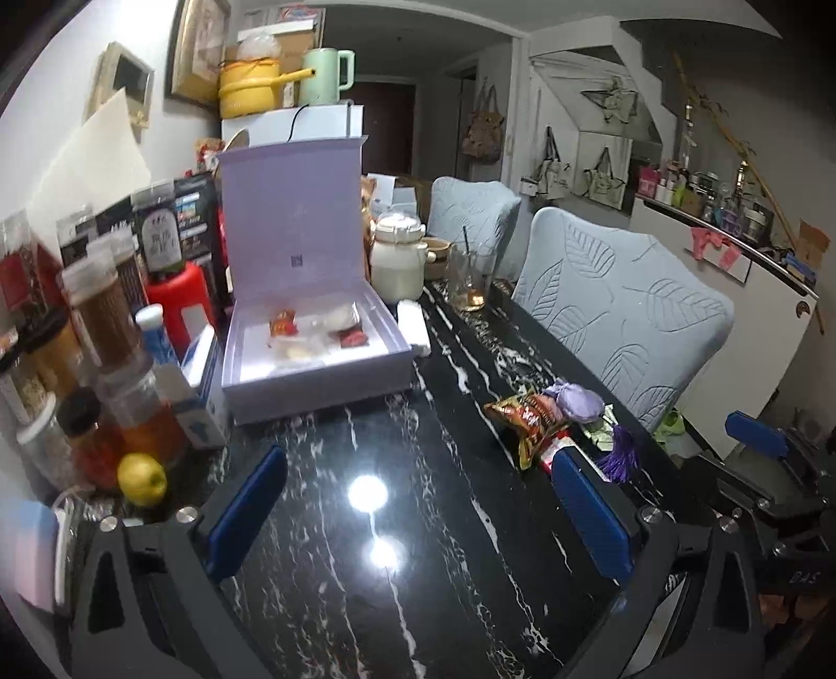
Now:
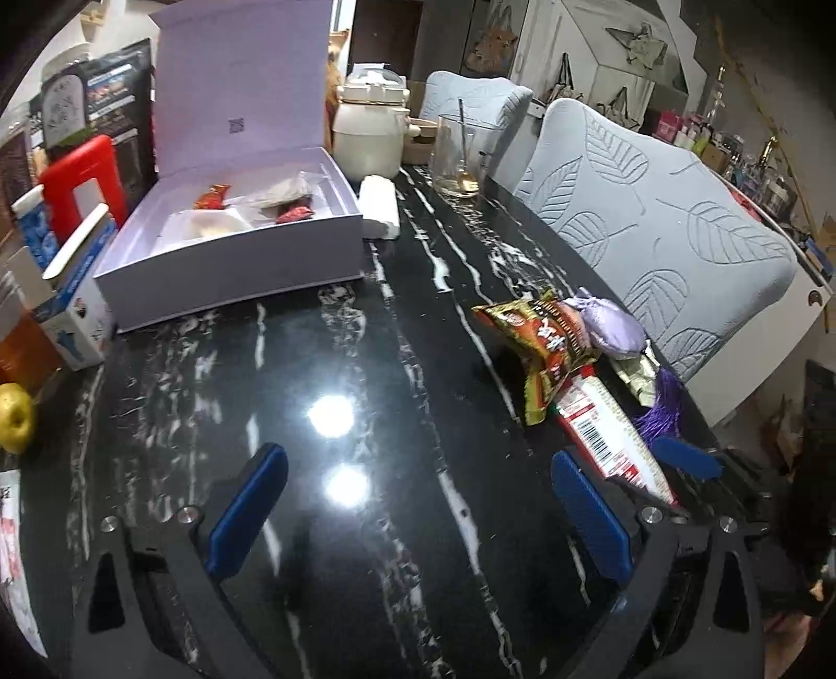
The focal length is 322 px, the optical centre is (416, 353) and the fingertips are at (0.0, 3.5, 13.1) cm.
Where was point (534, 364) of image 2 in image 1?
[522, 434]
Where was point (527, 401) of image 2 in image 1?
[520, 456]
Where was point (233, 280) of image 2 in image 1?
[325, 393]
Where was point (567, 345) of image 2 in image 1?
[541, 421]
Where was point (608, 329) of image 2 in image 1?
[573, 405]
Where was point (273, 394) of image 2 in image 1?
[368, 465]
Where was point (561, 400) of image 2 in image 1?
[543, 453]
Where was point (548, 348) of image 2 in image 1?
[529, 425]
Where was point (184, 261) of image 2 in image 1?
[291, 382]
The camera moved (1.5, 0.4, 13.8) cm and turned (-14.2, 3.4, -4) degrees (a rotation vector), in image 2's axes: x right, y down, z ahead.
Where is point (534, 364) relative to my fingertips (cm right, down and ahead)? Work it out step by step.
Match in image 1: (522, 434)
Lens distortion: too large to triangulate
Depth by eye ~ 17.7 cm
Right of the camera ~ 6.9 cm
Down from the camera ~ 0.7 cm
From the fingertips = (right, down, depth) - fingertips = (6.9, 0.7, 17.7) - (0.0, 3.5, 13.1) = (6.9, -2.8, 4.6) cm
Would closing now pinch that exact spot? no
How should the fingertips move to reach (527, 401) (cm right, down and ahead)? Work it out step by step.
Match in image 1: (520, 456)
Lens distortion: too large to triangulate
Depth by eye ~ 17.8 cm
Right of the camera ~ 6.5 cm
Down from the camera ~ 2.8 cm
From the fingertips = (right, down, depth) - fingertips = (6.5, 2.8, 17.8) - (0.0, 3.5, 13.1) = (6.5, -0.7, 4.7) cm
Would closing now pinch that exact spot? no
